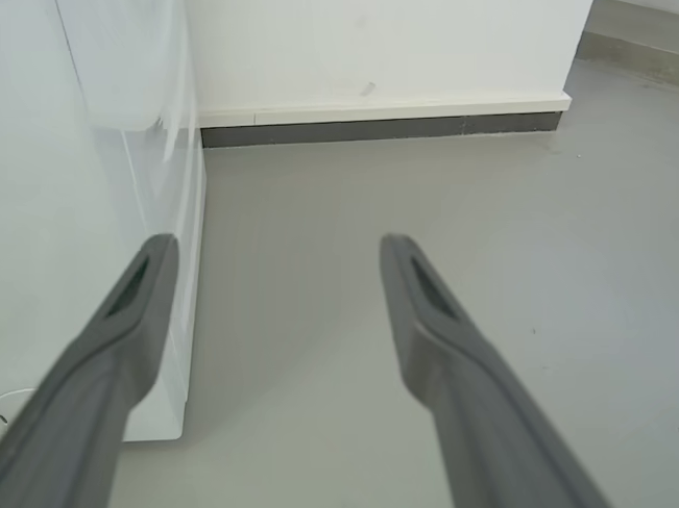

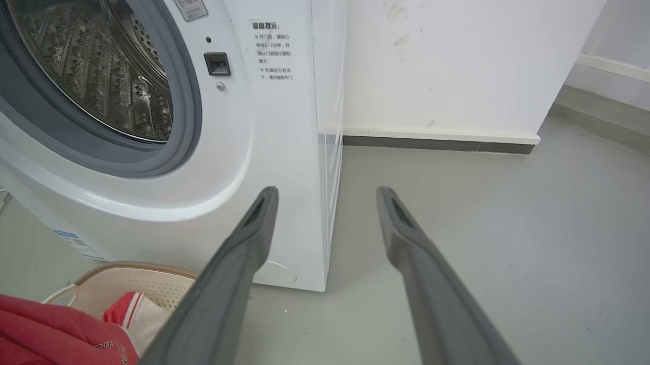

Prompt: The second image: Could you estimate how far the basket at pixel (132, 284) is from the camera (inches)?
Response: 19.1 inches

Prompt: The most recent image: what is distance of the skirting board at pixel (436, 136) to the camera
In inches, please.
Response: 34.8 inches

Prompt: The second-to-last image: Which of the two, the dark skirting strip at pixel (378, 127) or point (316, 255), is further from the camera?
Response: The dark skirting strip at pixel (378, 127)

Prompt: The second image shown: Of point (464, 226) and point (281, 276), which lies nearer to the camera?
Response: Point (281, 276)

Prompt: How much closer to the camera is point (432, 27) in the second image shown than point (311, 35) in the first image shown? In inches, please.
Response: 6.2 inches

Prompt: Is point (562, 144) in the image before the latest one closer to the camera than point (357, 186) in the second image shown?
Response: No

